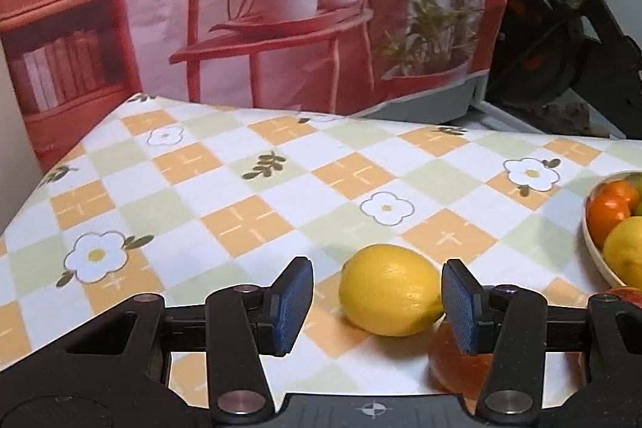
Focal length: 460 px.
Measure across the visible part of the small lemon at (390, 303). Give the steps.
Actual span ≈ 5.5 cm
Endpoints: (390, 244), (390, 337)
Span in pixels = 337 - 244 = 93 px
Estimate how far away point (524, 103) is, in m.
1.46
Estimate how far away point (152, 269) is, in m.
0.30
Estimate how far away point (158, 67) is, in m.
0.71
